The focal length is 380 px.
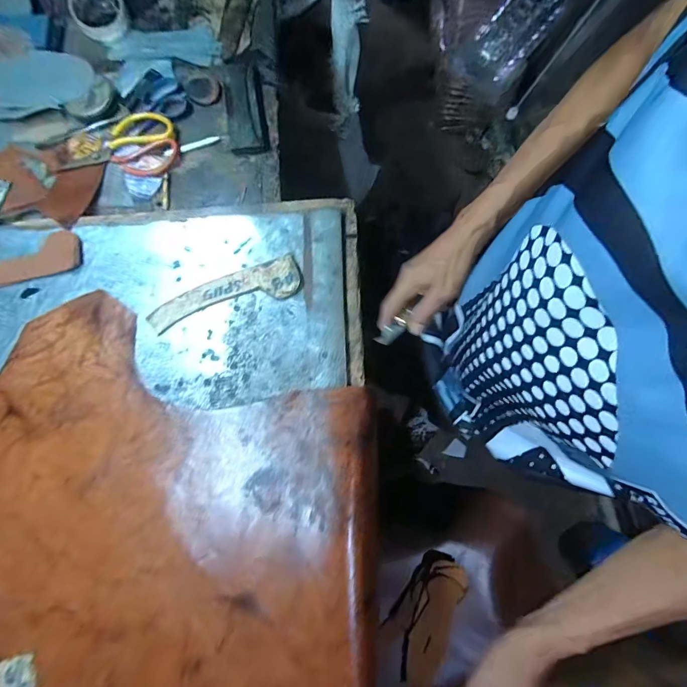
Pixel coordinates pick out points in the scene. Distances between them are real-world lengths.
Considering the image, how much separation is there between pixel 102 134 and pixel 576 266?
0.690 meters

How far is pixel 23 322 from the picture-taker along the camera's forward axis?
0.526 metres

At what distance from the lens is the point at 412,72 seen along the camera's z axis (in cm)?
169.1

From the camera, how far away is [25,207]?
563 mm

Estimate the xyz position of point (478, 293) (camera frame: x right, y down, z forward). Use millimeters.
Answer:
(141, -52, 397)

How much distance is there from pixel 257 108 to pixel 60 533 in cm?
65.1

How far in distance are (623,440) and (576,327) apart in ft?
0.234

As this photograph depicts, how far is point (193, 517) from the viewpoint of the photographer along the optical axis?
1.546 ft

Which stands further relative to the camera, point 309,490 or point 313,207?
point 313,207

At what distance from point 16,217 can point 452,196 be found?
1.466 metres

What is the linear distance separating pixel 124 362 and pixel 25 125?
42.5cm

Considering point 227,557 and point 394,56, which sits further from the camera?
point 394,56

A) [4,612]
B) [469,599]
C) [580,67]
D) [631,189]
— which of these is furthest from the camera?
[580,67]

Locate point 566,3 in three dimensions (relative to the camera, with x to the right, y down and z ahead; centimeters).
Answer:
(71.8, -109.4, 122.2)

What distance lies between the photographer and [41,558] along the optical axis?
0.468 meters

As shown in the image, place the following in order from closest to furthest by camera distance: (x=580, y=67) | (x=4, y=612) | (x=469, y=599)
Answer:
(x=4, y=612)
(x=469, y=599)
(x=580, y=67)

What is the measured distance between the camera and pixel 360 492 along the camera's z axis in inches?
18.60

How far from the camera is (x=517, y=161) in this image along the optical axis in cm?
38.1

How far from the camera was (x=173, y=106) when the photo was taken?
599 millimetres

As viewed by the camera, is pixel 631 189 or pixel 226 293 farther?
pixel 226 293

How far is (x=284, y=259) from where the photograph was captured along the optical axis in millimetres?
514

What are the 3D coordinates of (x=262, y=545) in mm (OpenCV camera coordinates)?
(-100, 250, 469)

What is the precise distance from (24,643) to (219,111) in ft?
2.491
